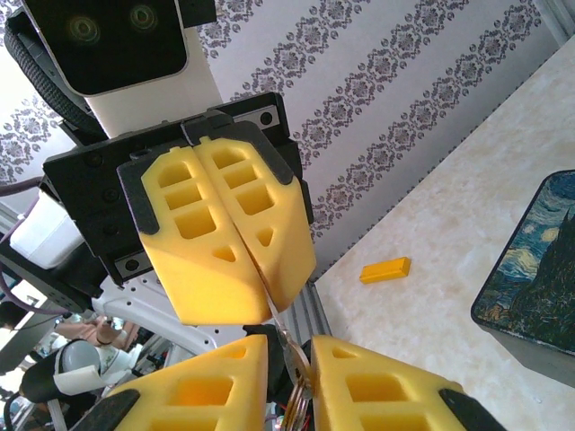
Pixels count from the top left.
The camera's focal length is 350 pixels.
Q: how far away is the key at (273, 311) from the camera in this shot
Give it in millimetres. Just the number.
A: 94
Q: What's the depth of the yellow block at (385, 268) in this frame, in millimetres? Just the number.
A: 572
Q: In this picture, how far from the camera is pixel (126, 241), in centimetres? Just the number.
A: 15.2
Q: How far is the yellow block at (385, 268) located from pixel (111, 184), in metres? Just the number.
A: 0.499
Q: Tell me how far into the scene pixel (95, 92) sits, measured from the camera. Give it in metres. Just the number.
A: 0.124
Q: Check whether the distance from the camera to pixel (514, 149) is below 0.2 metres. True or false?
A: False
